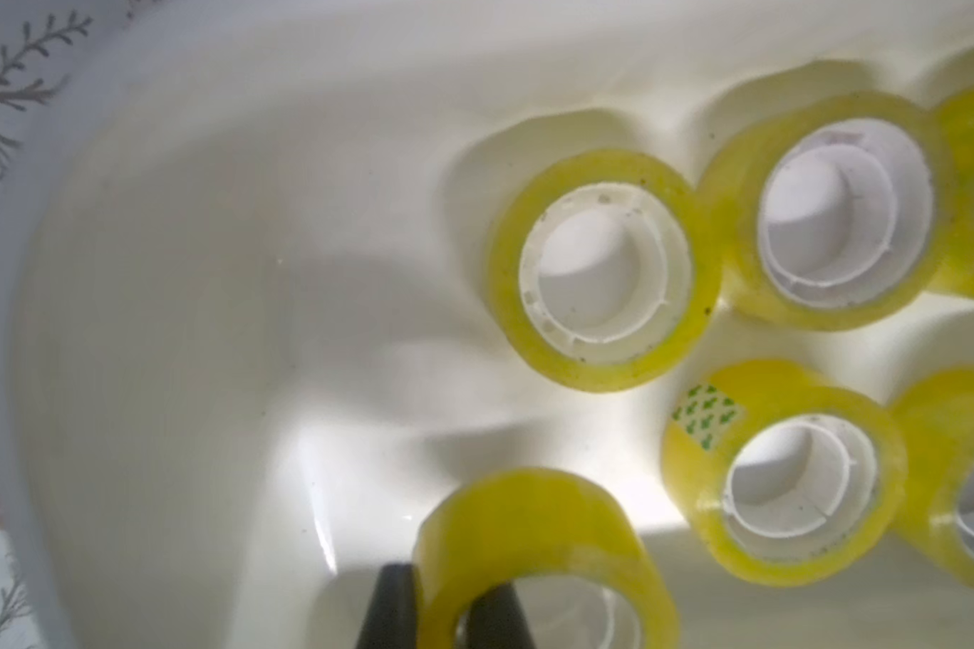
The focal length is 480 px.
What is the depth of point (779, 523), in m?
0.121
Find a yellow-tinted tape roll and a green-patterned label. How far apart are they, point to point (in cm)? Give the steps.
Yellow-tinted tape roll: at (786, 520), depth ≈ 12.2 cm
Green-patterned label: at (705, 413), depth ≈ 11.6 cm
Offset in the image plane ≈ 3.6 cm
Depth offset = 12.2 − 11.6 = 0.6 cm
Straight-line distance = √(offset in the image plane² + depth offset²) = √(3.6² + 0.6²) = 3.6 cm
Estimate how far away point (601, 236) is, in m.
0.116
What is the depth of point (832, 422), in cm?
11.0
